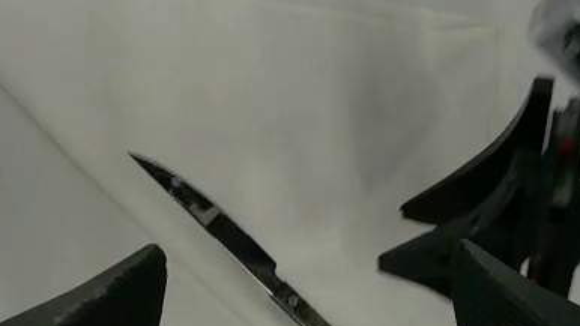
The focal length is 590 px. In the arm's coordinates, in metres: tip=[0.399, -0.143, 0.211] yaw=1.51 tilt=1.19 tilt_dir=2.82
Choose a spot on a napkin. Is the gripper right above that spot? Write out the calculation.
Napkin: at (271, 59)
Going straight down, the gripper lands at: (103, 288)
Offset right in the picture: about 0.096 m
Offset up in the picture: about 0.152 m
Picture right, in the arm's axes = (cos(yaw), sin(yaw)) = (cos(1.51), sin(1.51)) = (0.061, 0.998)
Picture up, in the arm's axes = (-sin(yaw), cos(yaw)) = (-0.998, 0.061)
Move = offset right * picture right + offset up * picture up = 0.096 * (0.061, 0.998) + 0.152 * (-0.998, 0.061) = (-0.146, 0.105) m
Target = tip + move = (0.399, -0.143) + (-0.146, 0.105) = (0.253, -0.038) m
Distance to move = sqrt((-0.146)^2 + 0.105^2) = 0.180 m
Lined up (within 0.02 m)? 0.180 >= 0.02, so no
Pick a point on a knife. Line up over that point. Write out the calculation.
Knife: at (263, 277)
Going straight down, the gripper lands at: (103, 288)
Offset right in the picture: about 0.097 m
Offset up in the picture: about 0.009 m
Picture right, in the arm's axes = (cos(yaw), sin(yaw)) = (cos(1.51), sin(1.51)) = (0.061, 0.998)
Picture up, in the arm's axes = (-sin(yaw), cos(yaw)) = (-0.998, 0.061)
Move = offset right * picture right + offset up * picture up = 0.097 * (0.061, 0.998) + 0.009 * (-0.998, 0.061) = (-0.003, 0.097) m
Target = tip + move = (0.399, -0.143) + (-0.003, 0.097) = (0.396, -0.046) m
Distance to move = sqrt((-0.003)^2 + 0.097^2) = 0.097 m
Already lined up (within 0.02 m)? 0.097 >= 0.02, so no
